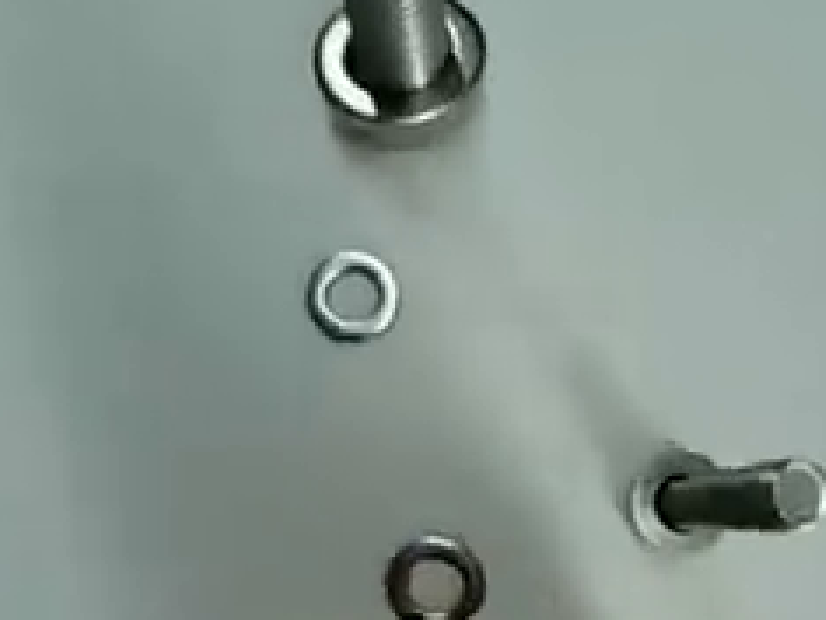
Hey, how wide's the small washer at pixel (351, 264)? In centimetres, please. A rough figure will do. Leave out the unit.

2

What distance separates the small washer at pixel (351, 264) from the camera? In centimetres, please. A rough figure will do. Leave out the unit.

15

